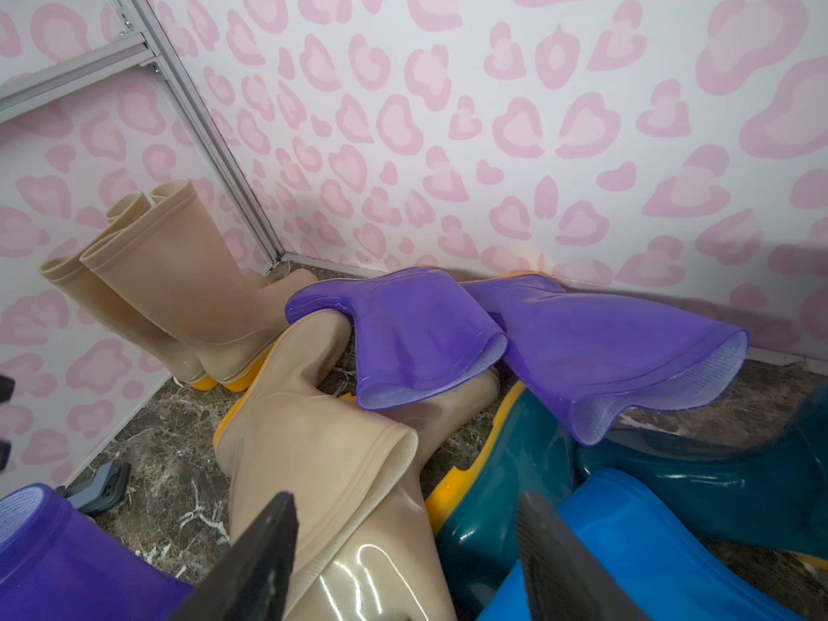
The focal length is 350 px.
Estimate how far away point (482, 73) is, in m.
0.379
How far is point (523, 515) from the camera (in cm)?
8.9
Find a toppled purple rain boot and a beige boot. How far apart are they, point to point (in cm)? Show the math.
Toppled purple rain boot: at (429, 339), depth ≈ 40.3 cm
Beige boot: at (163, 262), depth ≈ 40.8 cm
Gap in the image plane ≈ 32.4 cm
Depth gap = 40.8 - 40.3 = 0.5 cm
Straight-line distance = √(gap in the image plane² + depth gap²) = √(32.4² + 0.5²) = 32.4 cm
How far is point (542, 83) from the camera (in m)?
0.358
